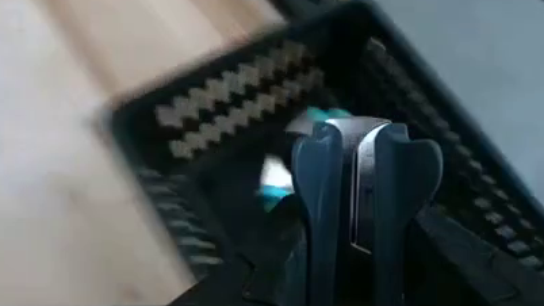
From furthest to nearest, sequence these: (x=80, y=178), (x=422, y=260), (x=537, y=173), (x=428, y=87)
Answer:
1. (x=537, y=173)
2. (x=80, y=178)
3. (x=428, y=87)
4. (x=422, y=260)

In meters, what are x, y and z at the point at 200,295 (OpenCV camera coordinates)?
(-0.010, 0.020, 0.065)

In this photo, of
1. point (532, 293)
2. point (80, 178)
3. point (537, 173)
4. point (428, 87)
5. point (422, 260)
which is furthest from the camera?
point (537, 173)

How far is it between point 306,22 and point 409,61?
4.1cm

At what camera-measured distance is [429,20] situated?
1284 mm

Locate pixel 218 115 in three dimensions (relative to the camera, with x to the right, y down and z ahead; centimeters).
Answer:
(-2.0, -1.5, 17.4)

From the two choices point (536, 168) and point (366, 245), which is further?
point (536, 168)

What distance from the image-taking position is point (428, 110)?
16.3cm

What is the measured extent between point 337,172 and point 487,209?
10.3 cm

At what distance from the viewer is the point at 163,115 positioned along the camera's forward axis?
0.15 metres

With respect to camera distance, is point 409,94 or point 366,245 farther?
point 409,94

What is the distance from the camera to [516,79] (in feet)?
4.07

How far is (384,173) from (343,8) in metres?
0.10

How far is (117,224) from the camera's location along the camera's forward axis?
0.18m

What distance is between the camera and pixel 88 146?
0.19m

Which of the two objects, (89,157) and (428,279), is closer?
(428,279)

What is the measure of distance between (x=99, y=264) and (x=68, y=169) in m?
0.04

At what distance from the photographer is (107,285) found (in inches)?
6.86

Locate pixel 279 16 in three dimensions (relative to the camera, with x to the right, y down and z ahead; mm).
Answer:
(4, -70, 223)

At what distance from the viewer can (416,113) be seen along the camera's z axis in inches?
6.68

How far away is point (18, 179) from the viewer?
0.604 ft
